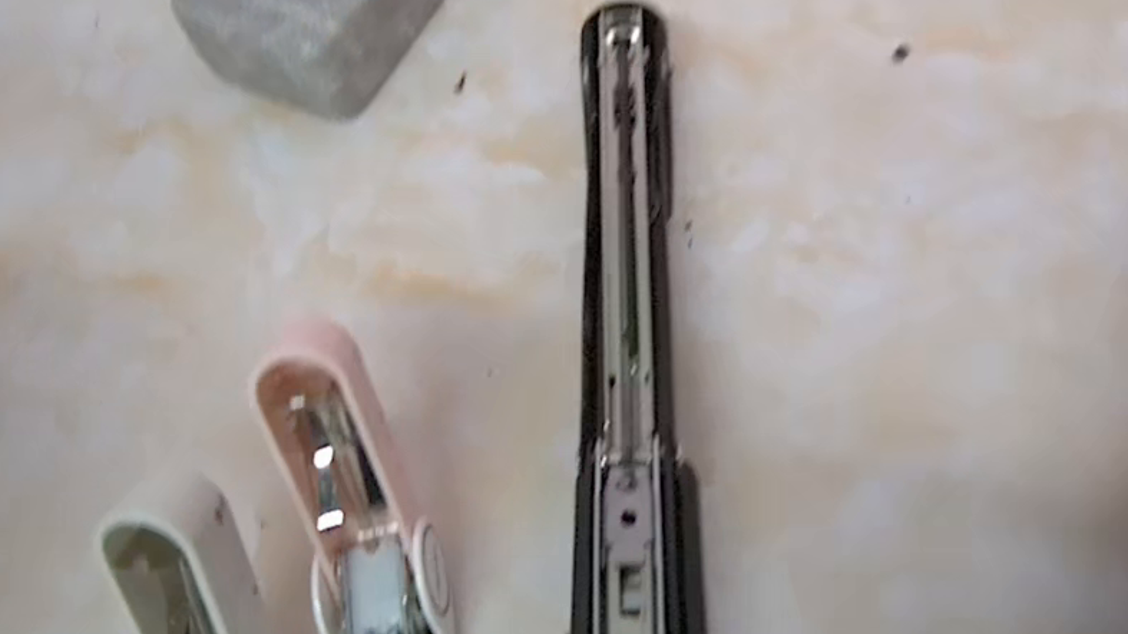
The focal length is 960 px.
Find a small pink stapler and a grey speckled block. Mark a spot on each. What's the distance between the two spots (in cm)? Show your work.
Small pink stapler: at (379, 568), depth ≈ 23.1 cm
Grey speckled block: at (301, 7), depth ≈ 30.9 cm
Difference in the image plane ≈ 15.4 cm
Depth difference = 30.9 - 23.1 = 7.8 cm
Distance = √(difference in the image plane² + depth difference²) = √(15.4² + 7.8²) = 17.3 cm
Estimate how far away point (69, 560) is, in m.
0.265
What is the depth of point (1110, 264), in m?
0.273
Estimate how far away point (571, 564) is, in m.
0.249
